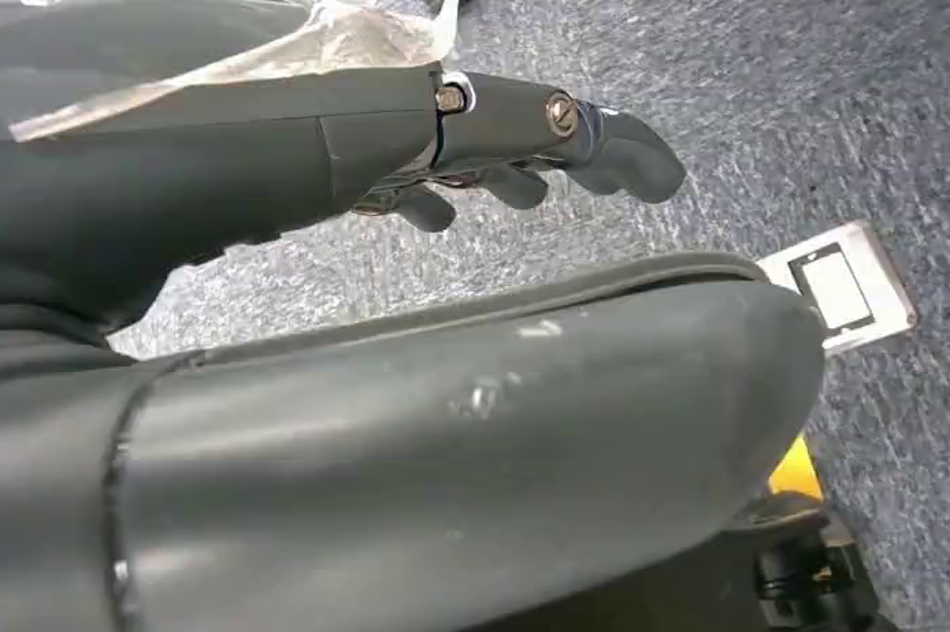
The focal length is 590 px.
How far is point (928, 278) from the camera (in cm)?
58.0
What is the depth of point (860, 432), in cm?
57.4
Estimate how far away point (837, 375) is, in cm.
59.5
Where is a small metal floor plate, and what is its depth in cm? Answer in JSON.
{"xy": [832, 267], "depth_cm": 62.0}
